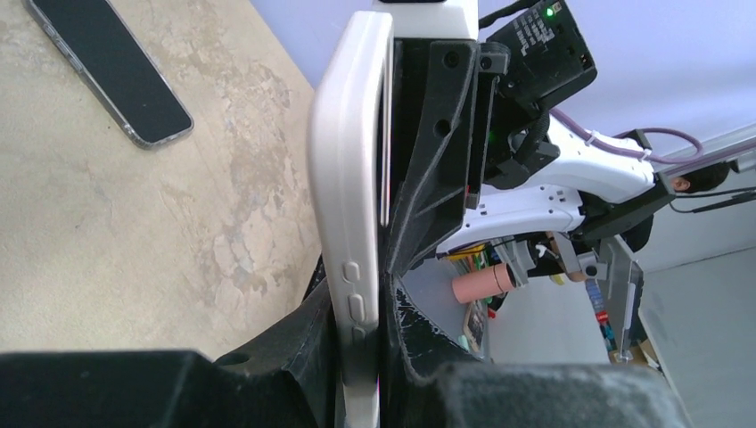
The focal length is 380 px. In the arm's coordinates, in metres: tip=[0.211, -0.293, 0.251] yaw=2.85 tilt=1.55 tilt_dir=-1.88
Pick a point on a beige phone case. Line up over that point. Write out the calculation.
Beige phone case: pixel (353, 177)
Going straight down, the gripper lands at: (75, 392)
Gap right in the picture ≈ -0.064 m (measured in the arm's xy plane; from this camera angle, the point appears right of the landing spot)
Gap up in the picture ≈ -0.027 m (measured in the arm's xy plane; from this camera angle, the point appears above the landing spot)
Picture right, in the arm's axes = (cos(yaw), sin(yaw)) = (cos(2.85), sin(2.85)) = (-0.958, 0.287)
Picture up, in the arm's axes = (-sin(yaw), cos(yaw)) = (-0.287, -0.958)
Move = gap right × picture right + gap up × picture up = -0.064 × (-0.958, 0.287) + (-0.027) × (-0.287, -0.958) = (0.069, 0.007) m
Target = tip + move = (0.211, -0.293) + (0.069, 0.007) = (0.280, -0.286) m
Length of the move = √(0.069² + 0.007²) = 0.069 m
Lined up to begin with (within 0.02 m)? 0.069 ≥ 0.02, so no
